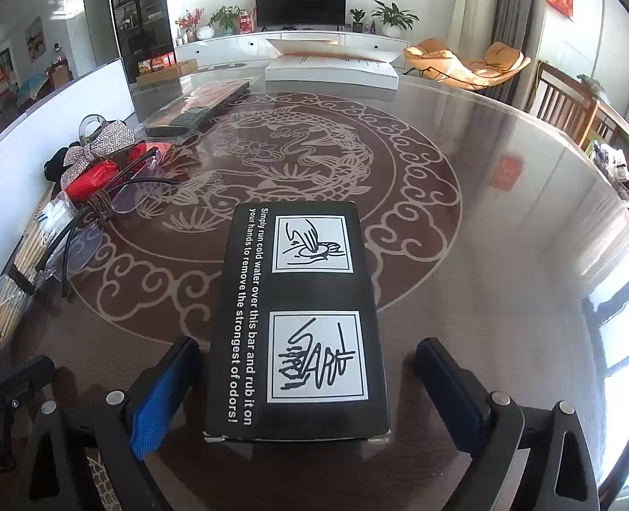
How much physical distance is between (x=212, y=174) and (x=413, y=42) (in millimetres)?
2862

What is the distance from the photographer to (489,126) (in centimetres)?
31.2

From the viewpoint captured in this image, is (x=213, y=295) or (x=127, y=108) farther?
(x=127, y=108)

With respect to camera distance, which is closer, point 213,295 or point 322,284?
point 322,284

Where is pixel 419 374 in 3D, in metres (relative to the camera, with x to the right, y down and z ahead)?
(0.048, 0.053, 0.108)

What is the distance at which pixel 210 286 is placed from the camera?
0.14m

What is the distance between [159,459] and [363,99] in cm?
40.6

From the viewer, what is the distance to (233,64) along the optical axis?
7.383ft

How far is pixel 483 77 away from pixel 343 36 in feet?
4.55

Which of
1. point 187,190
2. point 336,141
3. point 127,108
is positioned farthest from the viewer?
point 127,108

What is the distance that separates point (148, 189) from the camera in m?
0.19

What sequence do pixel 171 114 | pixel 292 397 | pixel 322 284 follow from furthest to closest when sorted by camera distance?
1. pixel 171 114
2. pixel 322 284
3. pixel 292 397

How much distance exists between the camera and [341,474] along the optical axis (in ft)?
0.28

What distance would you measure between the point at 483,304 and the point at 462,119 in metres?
0.30

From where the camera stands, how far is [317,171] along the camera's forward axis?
0.20 metres

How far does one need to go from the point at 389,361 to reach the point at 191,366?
8.9 cm

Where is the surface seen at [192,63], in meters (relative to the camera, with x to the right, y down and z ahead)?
(-1.259, -2.052, 2.138)

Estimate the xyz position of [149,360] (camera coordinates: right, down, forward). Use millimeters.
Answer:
(-83, 52, 111)

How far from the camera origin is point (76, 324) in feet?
0.38

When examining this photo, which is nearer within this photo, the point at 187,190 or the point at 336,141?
the point at 187,190

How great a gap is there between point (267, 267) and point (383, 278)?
0.230 ft

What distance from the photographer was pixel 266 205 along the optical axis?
127 mm

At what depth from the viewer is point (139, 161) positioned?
0.582 ft
